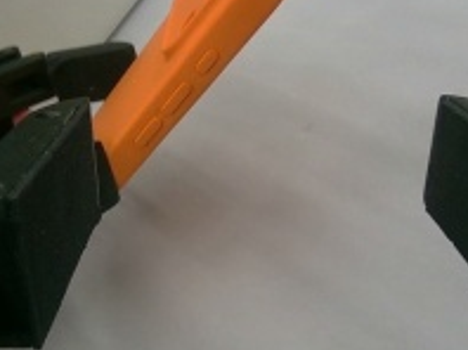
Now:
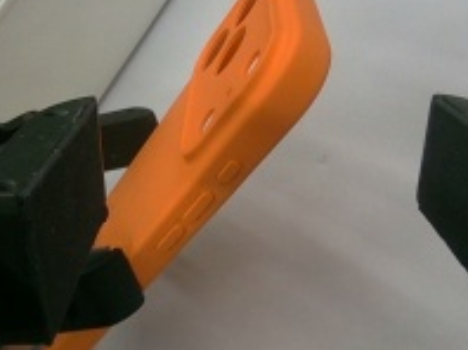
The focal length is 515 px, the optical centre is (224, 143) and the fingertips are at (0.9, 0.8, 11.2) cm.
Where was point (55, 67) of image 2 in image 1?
[54, 15]
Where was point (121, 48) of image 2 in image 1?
[119, 4]
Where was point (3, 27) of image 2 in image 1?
out of view
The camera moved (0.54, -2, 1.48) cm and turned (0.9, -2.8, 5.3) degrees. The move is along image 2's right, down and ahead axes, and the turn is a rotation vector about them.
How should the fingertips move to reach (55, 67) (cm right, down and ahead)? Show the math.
In image 1: (54, 15)
Lens distortion: small
Corrected for the turn = (54, 15) rotated by (-0.9, 2.8, -5.3) degrees = (72, 40)
Disparity in y = 40 − 67 = -27 px
Pixels from centre = 40 − 143 = -103 px
Depth = (focal length × move down − pixels from centre × move ahead) ÷ disparity = (515 × (-2) − (-103) × 1.48) ÷ (-27) = (-1030 − (-152.44)) ÷ (-27) = -877.56 ÷ (-27) = 32.5 cm
Right of the camera = (x − centre x) × depth ÷ focal length = (55 − 224) × 32.5 ÷ 515 = -10.7 cm
Down from the camera = (y − centre y) × depth ÷ focal length = (67 − 143) × 32.5 ÷ 515 = -4.8 cm
Offset = (right, down, depth) − fingertips = (-10.7, -4.8, 32.5) − (0.9, 0.8, 11.2) = (-11.6, -5.6, 21.3) cm
If I closed now, would that point be between the fingertips? no
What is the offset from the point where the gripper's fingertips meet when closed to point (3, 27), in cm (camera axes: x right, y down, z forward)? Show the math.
In image 1: out of view, so can't triangulate
Depth ≈ 29.1 cm
Right of the camera = (x − centre x) × depth ÷ focal length = (3 − 224) × 29.1 ÷ 515 = -12.5 cm
Down from the camera = (y − centre y) × depth ÷ focal length = (27 − 143) × 29.1 ÷ 515 = -6.6 cm
Offset = (right, down, depth) − fingertips = (-12.5, -6.6, 29.1) − (0.9, 0.8, 11.2) = (-13.4, -7.4, 17.9) cm
If I closed now, would that point be between the fingertips? no
